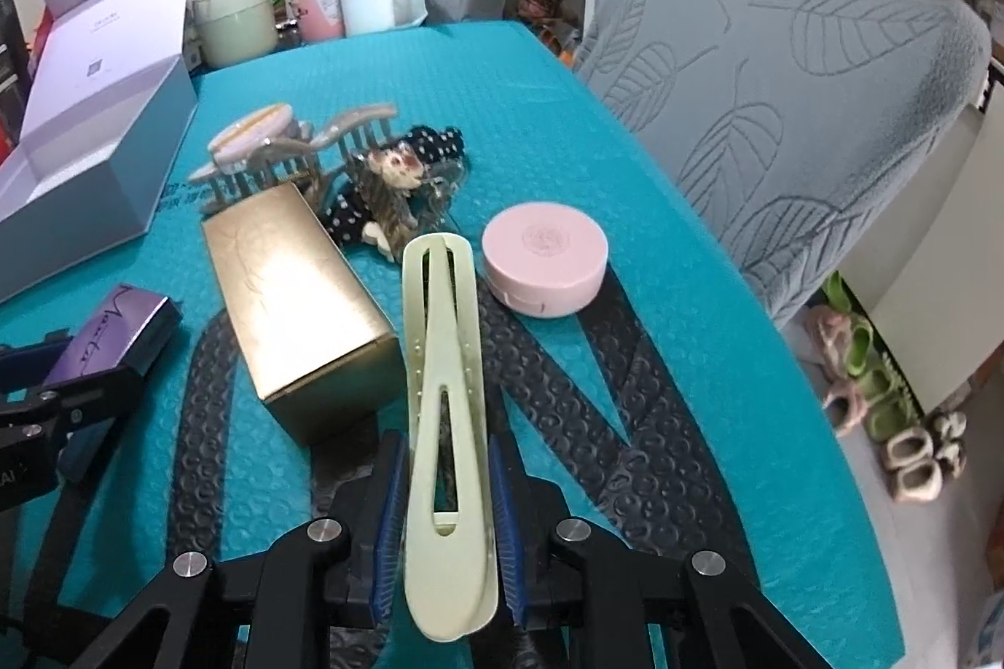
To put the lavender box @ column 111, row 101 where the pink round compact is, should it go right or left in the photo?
right
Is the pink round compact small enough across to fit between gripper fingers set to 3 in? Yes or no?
yes
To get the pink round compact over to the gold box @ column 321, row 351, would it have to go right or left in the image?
left
